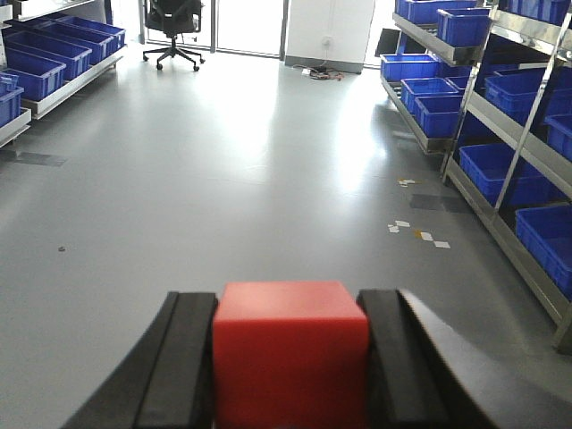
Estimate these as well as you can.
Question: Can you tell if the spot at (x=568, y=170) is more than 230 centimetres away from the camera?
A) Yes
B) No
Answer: B

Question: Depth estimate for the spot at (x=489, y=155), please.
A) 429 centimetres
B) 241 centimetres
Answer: B

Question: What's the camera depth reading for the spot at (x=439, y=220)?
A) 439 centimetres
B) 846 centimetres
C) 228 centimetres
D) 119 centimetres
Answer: C

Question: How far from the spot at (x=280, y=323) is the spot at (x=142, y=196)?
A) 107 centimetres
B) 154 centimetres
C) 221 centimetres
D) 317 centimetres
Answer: C

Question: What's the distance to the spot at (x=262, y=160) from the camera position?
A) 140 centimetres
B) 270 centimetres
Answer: B

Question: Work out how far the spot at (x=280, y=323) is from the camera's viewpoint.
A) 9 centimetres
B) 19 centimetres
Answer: A

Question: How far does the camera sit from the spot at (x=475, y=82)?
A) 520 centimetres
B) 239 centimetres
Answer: B

